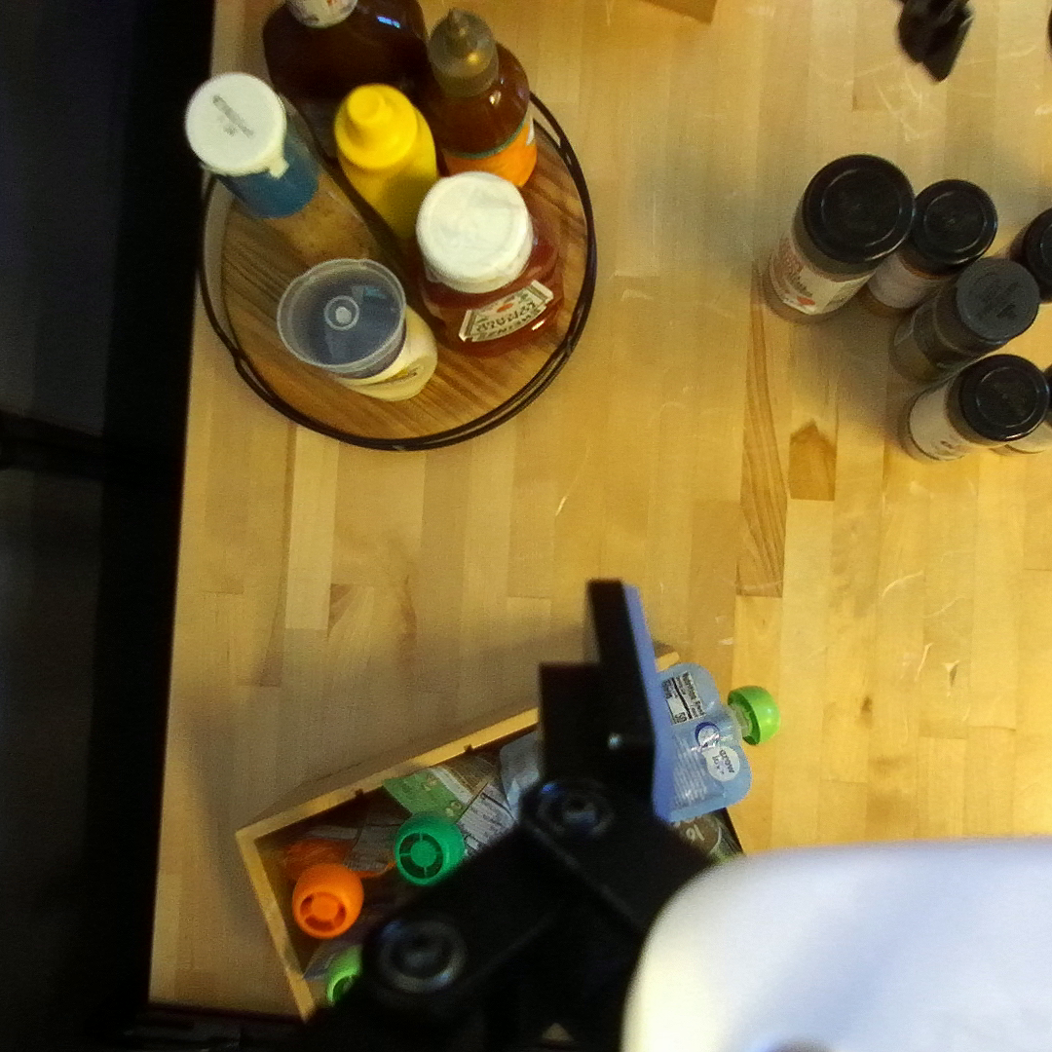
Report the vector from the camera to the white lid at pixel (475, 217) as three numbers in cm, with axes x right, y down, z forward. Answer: (-1.1, -15.0, 46.8)
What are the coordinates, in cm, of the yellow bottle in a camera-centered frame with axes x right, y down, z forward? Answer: (-5.4, -19.1, 48.2)
